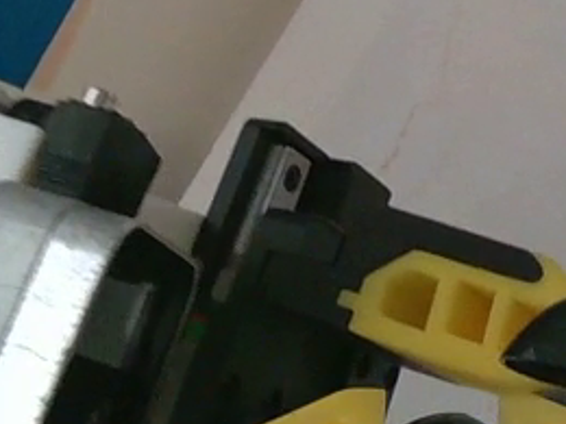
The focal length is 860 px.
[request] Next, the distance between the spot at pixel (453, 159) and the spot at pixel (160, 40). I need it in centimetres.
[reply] I'd say 32.6 centimetres.
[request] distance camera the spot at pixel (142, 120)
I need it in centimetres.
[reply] That's 73.6 centimetres.
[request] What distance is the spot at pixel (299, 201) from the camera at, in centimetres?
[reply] I'd say 20.3 centimetres.
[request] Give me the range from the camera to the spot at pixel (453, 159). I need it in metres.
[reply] It's 0.466 metres away.
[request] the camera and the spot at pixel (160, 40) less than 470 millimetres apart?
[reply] no
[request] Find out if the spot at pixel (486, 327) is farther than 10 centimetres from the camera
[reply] yes
